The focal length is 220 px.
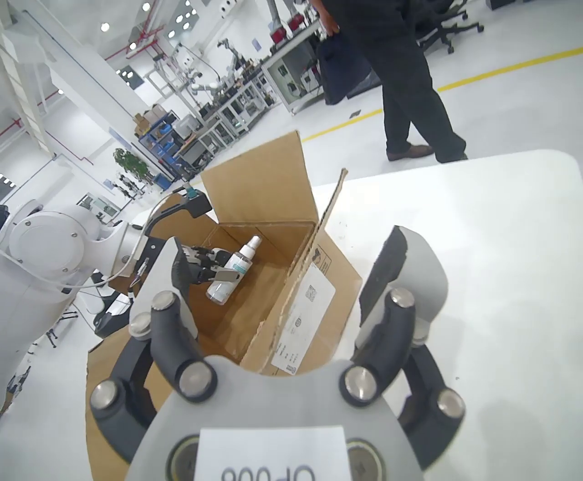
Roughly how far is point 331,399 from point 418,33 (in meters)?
3.354

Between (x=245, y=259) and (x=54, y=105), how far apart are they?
326.23 inches

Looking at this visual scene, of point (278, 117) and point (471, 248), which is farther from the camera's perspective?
point (278, 117)

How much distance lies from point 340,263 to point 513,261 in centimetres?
22.6

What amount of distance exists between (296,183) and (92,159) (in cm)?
788.8

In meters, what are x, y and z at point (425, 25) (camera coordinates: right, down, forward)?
(1.449, -2.114, 1.979)

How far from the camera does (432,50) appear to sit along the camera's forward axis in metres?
2.122

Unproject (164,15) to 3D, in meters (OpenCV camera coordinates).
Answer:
(-3.137, -5.874, 5.368)

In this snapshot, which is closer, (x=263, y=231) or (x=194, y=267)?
(x=194, y=267)

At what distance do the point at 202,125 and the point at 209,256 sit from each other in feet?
17.826

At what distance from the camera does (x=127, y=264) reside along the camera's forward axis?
29.3 cm

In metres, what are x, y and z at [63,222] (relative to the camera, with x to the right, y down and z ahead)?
(-0.253, -0.015, 0.242)

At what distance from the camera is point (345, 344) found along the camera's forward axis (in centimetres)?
33.3

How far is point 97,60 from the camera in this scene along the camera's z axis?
4185 mm

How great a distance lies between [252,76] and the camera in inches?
180.15

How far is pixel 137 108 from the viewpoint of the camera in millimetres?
4776

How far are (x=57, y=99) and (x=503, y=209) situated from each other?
28.087 ft

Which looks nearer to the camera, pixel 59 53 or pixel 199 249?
pixel 199 249

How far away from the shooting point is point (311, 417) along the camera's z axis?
55 mm

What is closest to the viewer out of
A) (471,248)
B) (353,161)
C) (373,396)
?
(373,396)

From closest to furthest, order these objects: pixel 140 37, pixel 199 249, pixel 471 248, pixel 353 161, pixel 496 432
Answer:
pixel 496 432, pixel 471 248, pixel 199 249, pixel 353 161, pixel 140 37

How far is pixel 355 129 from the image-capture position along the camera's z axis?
80.64 inches

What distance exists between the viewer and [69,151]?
218.59 inches
